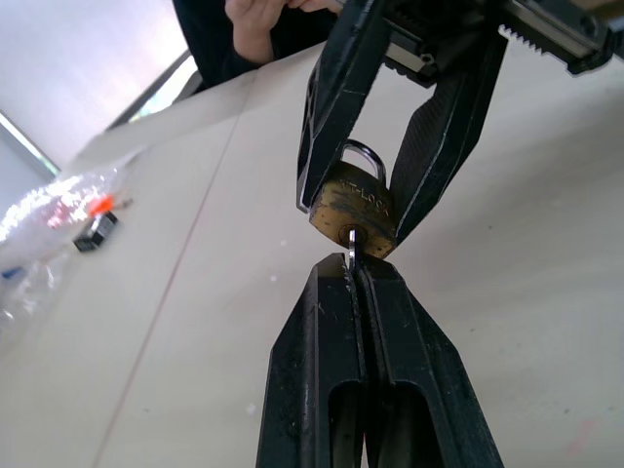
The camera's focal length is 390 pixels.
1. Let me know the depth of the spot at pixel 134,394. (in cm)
25.0 centimeters
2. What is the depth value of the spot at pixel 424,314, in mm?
69 millimeters
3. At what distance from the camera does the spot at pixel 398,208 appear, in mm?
110 millimeters
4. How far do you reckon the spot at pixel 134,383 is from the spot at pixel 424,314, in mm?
249 millimeters
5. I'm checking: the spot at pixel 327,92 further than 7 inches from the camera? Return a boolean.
False
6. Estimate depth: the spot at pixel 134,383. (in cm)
25.6 centimeters
